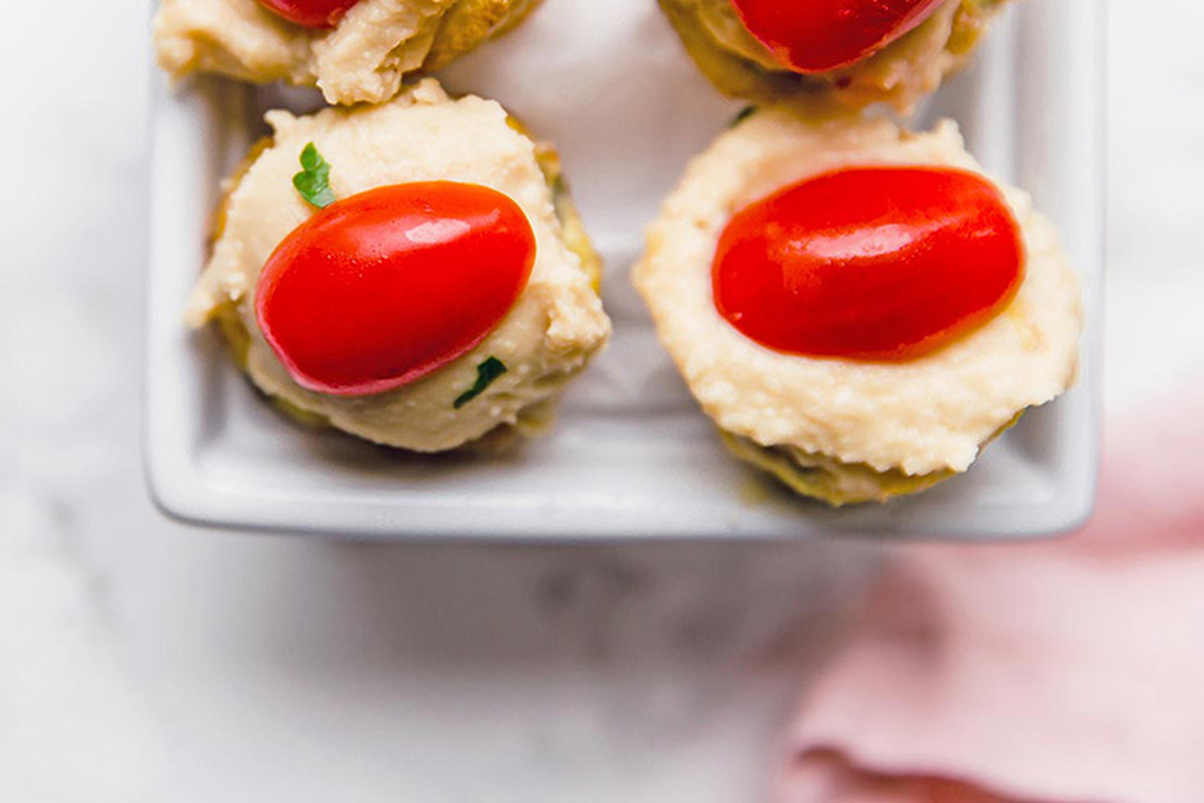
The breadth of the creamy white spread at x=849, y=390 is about 42 millimetres.
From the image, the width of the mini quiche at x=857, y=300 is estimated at 44 millimetres.
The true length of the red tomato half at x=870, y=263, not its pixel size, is 30 millimetres.
